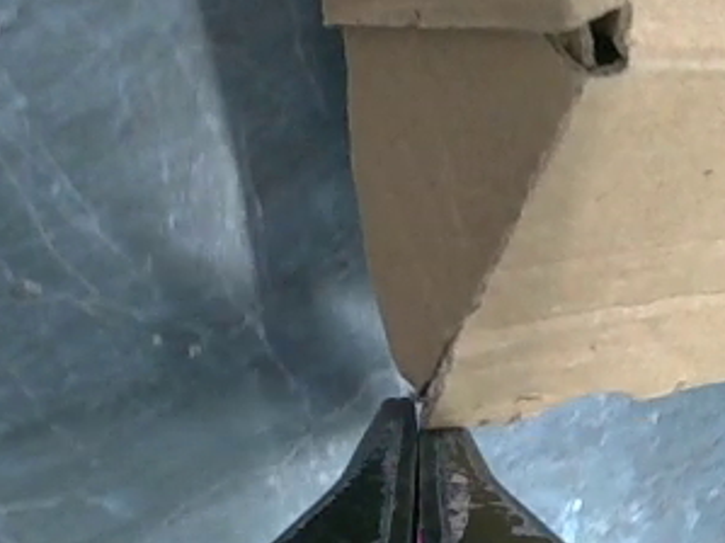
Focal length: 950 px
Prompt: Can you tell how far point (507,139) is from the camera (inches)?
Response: 3.8 in

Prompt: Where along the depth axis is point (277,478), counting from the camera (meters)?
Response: 0.151 m

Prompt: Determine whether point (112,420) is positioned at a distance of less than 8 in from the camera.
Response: yes

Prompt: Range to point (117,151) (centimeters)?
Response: 13.0 cm

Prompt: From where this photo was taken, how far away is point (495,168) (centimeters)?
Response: 10.0 cm

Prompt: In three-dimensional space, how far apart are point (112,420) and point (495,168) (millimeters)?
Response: 71 mm

